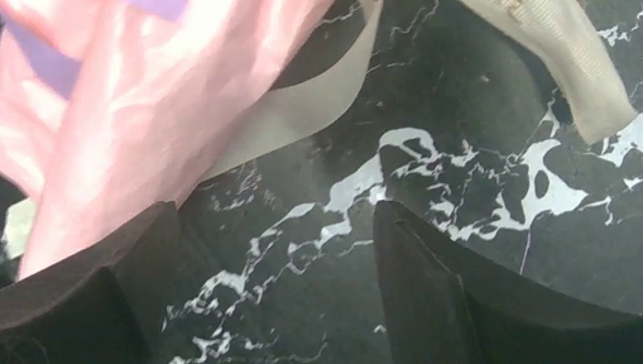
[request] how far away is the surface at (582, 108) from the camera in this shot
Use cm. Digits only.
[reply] 16.8
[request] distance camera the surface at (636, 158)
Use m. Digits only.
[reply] 0.194
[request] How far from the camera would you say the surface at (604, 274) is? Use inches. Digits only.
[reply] 8.1
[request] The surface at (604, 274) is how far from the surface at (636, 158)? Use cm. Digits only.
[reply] 4.4
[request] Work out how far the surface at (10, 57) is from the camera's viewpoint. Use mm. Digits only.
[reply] 214
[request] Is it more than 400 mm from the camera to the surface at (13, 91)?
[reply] No
